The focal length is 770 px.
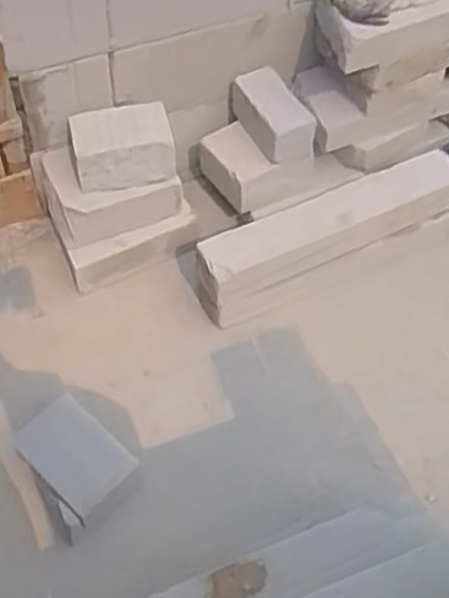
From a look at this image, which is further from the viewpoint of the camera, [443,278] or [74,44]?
[443,278]

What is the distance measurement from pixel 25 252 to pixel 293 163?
2.075 feet

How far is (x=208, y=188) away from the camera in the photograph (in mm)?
1860

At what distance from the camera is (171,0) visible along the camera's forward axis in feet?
4.856

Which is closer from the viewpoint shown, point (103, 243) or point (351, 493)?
point (351, 493)

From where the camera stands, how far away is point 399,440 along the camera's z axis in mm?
1484

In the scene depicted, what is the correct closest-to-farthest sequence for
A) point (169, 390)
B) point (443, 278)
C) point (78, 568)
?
point (78, 568), point (169, 390), point (443, 278)

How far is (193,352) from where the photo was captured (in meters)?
1.581

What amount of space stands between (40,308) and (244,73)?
0.675 meters

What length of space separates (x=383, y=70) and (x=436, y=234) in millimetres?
386

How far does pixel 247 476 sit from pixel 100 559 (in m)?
0.303

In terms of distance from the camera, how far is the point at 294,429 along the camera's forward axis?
1.489m

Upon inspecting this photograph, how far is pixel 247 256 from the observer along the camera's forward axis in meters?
1.526

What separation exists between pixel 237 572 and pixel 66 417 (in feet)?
1.362

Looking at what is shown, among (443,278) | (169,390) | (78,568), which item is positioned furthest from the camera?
(443,278)

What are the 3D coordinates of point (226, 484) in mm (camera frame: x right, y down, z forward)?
(4, 346, 1430)

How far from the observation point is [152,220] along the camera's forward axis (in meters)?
1.628

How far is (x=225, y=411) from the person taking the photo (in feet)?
4.884

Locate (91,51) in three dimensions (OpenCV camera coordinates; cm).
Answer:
(-25.9, -47.8, 147.0)

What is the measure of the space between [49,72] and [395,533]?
3.404 feet

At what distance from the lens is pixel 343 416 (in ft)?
4.937

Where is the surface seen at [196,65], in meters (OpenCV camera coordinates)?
(-0.061, -0.500, 1.632)

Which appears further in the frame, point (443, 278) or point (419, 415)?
point (443, 278)
